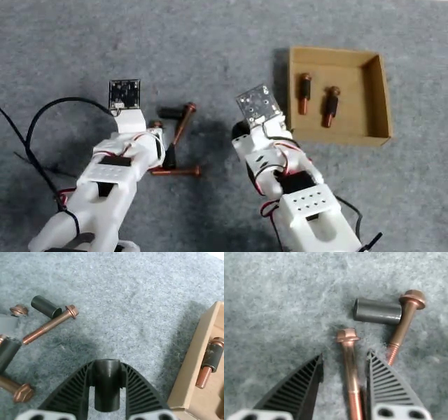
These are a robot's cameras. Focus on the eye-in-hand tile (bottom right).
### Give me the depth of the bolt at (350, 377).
5.1 in.

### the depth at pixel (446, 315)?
6.0 in.

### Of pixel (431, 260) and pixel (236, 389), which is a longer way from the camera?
Pixel (431, 260).

